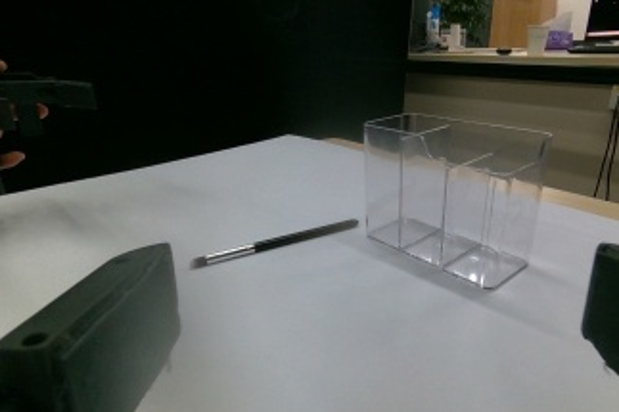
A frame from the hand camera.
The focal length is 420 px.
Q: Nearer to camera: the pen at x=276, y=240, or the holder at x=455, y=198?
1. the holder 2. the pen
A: 1
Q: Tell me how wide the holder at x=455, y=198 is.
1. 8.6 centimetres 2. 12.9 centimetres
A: 2
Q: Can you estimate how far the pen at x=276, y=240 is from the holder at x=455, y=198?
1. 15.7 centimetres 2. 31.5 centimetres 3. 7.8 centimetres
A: 1
